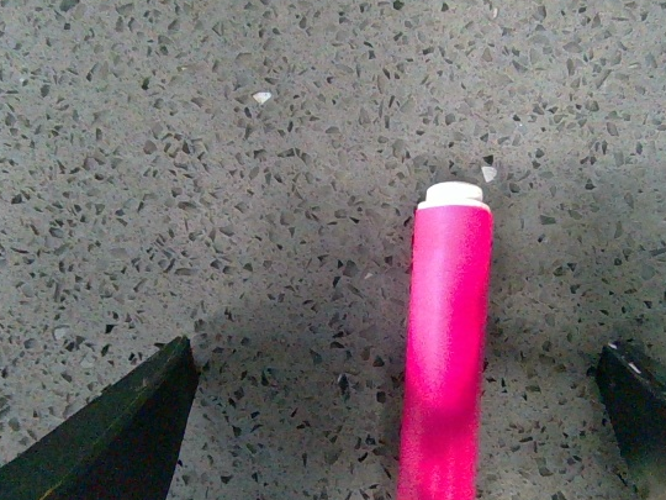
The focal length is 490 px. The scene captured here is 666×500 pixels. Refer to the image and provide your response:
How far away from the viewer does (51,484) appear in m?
0.062

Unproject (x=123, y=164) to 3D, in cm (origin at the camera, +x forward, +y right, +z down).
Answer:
(11.4, -4.8, -2.0)

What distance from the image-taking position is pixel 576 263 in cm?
10.4

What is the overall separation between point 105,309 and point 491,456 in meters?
0.088

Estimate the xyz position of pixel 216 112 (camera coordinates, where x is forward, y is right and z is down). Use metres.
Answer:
(0.114, -0.027, -0.032)

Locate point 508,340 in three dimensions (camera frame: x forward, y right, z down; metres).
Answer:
(0.103, 0.037, 0.019)

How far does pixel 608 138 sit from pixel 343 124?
0.196 ft

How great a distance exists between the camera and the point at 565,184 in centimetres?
10.7

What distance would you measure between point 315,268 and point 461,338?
0.114 feet

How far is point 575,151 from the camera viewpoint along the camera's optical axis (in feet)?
0.353

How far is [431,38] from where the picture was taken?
0.113 meters

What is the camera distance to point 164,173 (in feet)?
0.370

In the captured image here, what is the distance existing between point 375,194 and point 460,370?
0.042 metres

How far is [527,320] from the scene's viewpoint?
0.340 feet

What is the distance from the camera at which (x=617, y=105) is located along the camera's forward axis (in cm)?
10.9

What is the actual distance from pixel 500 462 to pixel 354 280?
0.157ft

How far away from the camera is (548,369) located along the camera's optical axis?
0.102 meters

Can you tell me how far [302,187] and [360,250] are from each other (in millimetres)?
19
